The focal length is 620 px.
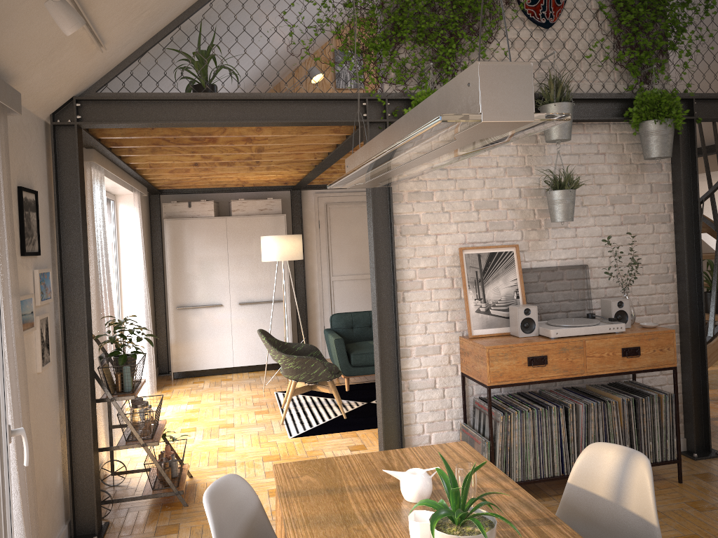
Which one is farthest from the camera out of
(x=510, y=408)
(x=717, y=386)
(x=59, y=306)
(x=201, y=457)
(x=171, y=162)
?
(x=717, y=386)

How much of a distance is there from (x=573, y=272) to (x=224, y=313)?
483cm

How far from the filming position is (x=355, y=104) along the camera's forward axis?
3.89 meters

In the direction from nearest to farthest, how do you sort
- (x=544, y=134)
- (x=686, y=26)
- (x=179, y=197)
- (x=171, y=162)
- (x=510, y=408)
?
(x=510, y=408)
(x=544, y=134)
(x=686, y=26)
(x=171, y=162)
(x=179, y=197)

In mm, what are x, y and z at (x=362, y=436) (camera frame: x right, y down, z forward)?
(32, 1599, 5111)

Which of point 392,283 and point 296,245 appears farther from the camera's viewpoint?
point 296,245

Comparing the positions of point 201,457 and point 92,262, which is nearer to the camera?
point 92,262

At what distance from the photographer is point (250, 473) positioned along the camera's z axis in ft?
14.4

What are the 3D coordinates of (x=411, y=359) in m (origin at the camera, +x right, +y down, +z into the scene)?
(0.34, 0.75, 3.99)

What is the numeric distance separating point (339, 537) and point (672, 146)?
3.76 m

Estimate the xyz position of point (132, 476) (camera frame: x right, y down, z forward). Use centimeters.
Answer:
(-163, 168, 447)

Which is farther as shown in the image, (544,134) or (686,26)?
(686,26)

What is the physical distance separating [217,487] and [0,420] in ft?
2.47

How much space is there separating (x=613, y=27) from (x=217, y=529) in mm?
3957

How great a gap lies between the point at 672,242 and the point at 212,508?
372cm

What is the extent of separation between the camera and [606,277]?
4.29 m

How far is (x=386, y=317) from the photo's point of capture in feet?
12.9

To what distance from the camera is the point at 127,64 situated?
3.61 m

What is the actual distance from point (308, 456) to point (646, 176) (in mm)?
3203

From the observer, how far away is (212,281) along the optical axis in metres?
7.79

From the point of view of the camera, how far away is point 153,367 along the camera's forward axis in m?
6.82

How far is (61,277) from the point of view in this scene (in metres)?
3.49

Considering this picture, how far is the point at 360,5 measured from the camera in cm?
390
